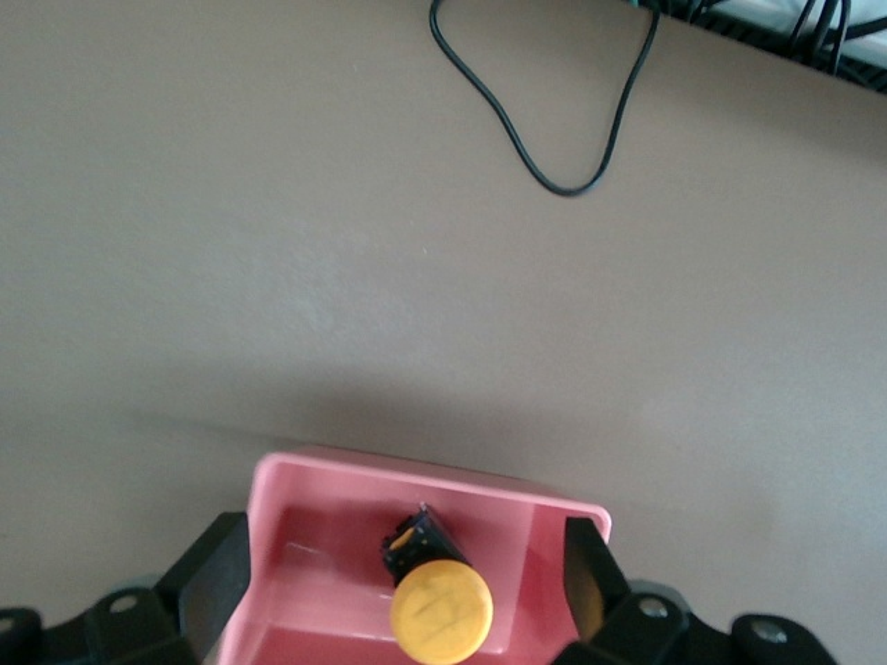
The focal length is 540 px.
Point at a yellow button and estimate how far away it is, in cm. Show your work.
Position in the image: (441, 603)
Edge pixels: (391, 612), (492, 612)
Size in pixels = 492 − 391 = 101 px
Actual size ≈ 3.8 cm
Distance from the camera = focal length × actual size / size in pixels = 540 × 3.8 / 101 = 20.3 cm
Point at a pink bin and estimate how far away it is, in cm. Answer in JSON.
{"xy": [325, 504], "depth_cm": 27.1}
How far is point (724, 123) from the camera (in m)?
0.31
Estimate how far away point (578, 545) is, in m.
0.13
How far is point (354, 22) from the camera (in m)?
0.28
